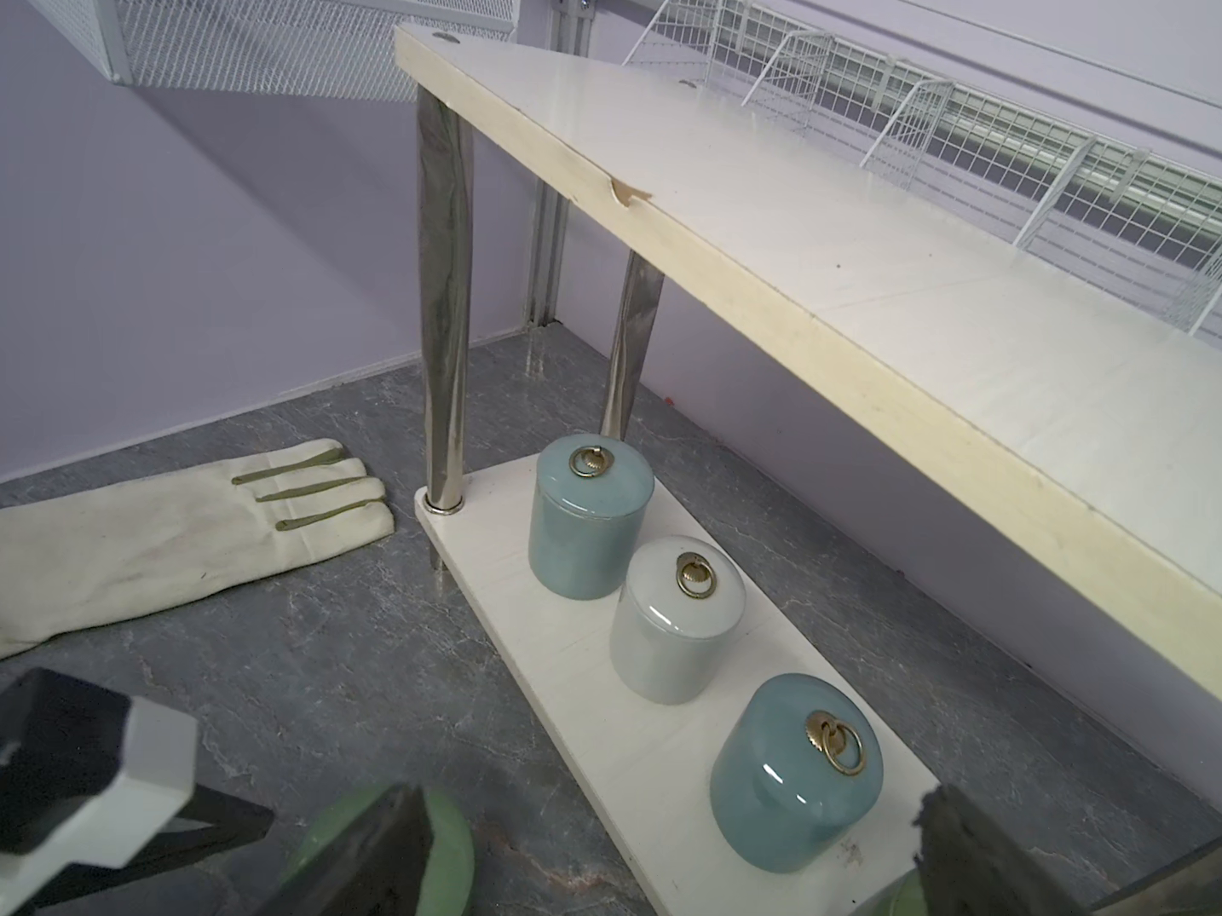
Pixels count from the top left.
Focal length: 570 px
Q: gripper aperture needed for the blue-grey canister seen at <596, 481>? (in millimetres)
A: 72 mm.
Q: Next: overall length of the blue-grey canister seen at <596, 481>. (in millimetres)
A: 110 mm.
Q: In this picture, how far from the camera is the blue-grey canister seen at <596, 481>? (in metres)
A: 0.375 m.
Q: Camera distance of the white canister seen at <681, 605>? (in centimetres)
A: 33.4 cm.
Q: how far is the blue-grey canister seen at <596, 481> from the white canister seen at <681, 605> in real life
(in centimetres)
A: 9.7 cm.
